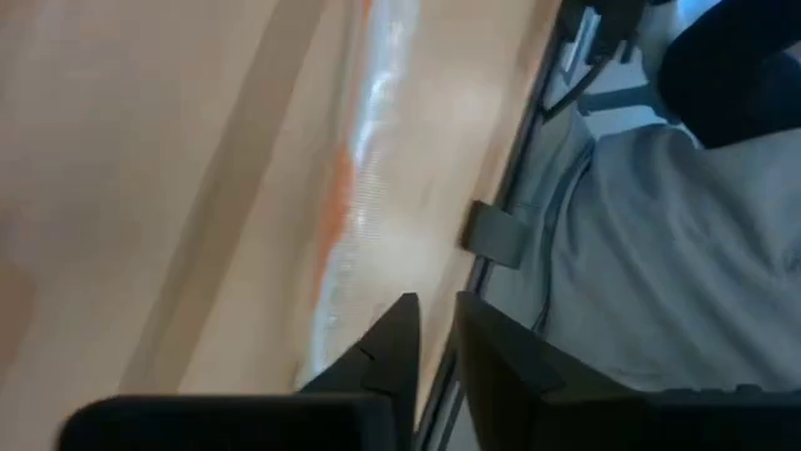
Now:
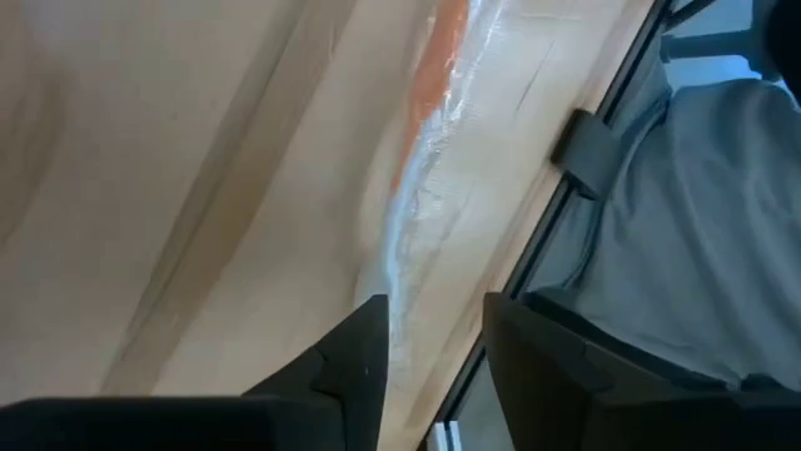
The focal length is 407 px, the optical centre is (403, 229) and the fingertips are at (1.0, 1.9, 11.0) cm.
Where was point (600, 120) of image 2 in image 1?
[498, 208]
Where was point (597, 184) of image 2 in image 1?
[508, 258]
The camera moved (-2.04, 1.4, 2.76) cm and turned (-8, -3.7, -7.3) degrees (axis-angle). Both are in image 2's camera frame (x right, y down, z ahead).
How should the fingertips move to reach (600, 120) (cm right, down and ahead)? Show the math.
Match in image 1: (498, 208)
Lens distortion: small
Without the rotation = (498, 208) rotated by (8, 3.7, 7.3) degrees = (533, 164)
Disparity in x = 533 − 600 = -67 px
Pixels from centre = 533 − 403 = 130 px
Depth = (focal length × move right − pixels from centre × move ahead) / disparity = (407 × (-2.04) − 130 × 2.76) / (-67) = (-830.28 − 358.8) / (-67) = -1189.08 / (-67) = 17.7 cm
Right of the camera = (x − centre x) × depth / focal length = (600 − 403) × 17.7 / 407 = 8.6 cm
Down from the camera = (y − centre y) × depth / focal length = (120 − 229) × 17.7 / 407 = -4.7 cm
From the fingertips = (right, down, depth) − fingertips = (8.6, -4.7, 17.7) − (1.0, 1.9, 11.0) = (7.6, -6.6, 6.7) cm
Is that point where the fingertips would close? no
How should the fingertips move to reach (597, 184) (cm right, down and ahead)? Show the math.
Match in image 1: (508, 258)
Lens distortion: small
Without the rotation = (508, 258) rotated by (8, 3.7, 7.3) degrees = (535, 216)
Disparity in x = 535 − 597 = -62 px
Pixels from centre = 535 − 403 = 132 px
Depth = (focal length × move right − pixels from centre × move ahead) / disparity = (407 × (-2.04) − 132 × 2.76) / (-62) = (-830.28 − 364.32) / (-62) = -1194.6 / (-62) = 19.3 cm
Right of the camera ≈ 9.3 cm
Down from the camera ≈ -2.1 cm
From the fingertips = (right, down, depth) − fingertips = (9.3, -2.1, 19.3) − (1.0, 1.9, 11.0) = (8.3, -4.0, 8.3) cm
Is that point where the fingertips would close? no
